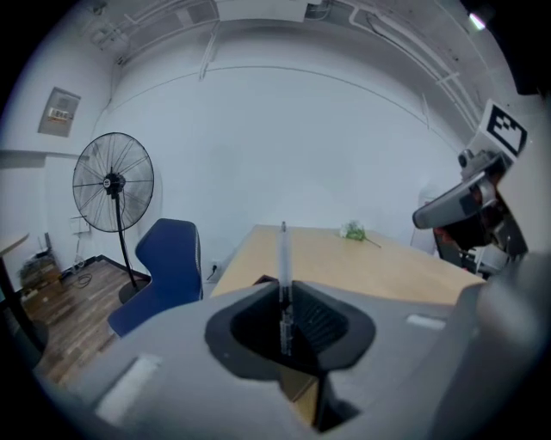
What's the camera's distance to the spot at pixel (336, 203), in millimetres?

976 millimetres

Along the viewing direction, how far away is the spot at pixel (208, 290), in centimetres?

92.2 centimetres

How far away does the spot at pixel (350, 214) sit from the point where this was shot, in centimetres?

100.1 centimetres

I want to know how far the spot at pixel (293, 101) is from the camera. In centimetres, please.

81.8 centimetres

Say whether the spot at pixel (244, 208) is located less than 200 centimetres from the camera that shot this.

yes

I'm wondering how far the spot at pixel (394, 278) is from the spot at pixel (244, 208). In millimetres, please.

933 millimetres

